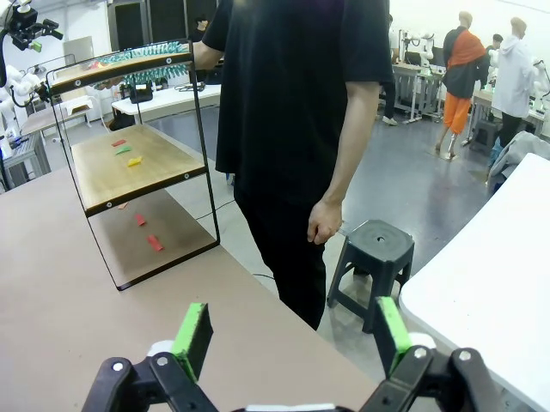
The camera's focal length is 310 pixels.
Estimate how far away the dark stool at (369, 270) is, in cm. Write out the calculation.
True size ~ 26.5 cm
Opposite edges: (342, 251), (392, 287)
Size in the image = sqrt((392 - 342)**2 + (287 - 251)**2) = 62 px
Distance from the camera = focal length * true size / size in the image = 310 * 26.5 / 62 = 132.5 cm
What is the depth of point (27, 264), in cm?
52.6
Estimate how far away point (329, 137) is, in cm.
67.8
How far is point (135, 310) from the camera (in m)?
0.443
